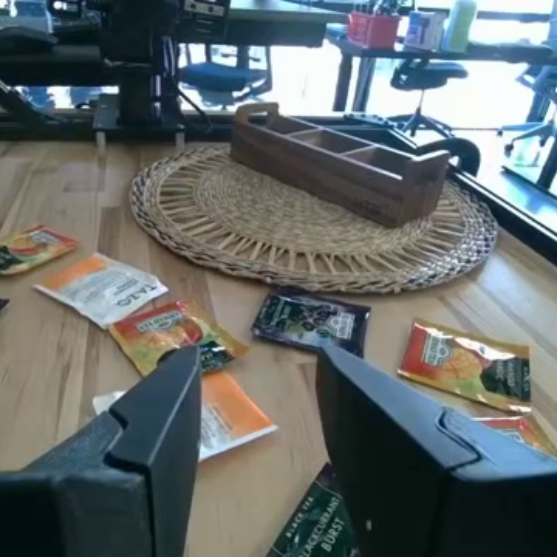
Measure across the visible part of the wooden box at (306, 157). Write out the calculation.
Actual size ≈ 24.4 cm
Edges: (232, 137), (439, 195)
Size in the image = √((439 - 232)² + (195 - 137)²) = 215 px
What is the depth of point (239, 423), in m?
0.272
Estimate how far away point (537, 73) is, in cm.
354.0
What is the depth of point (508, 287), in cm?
41.2
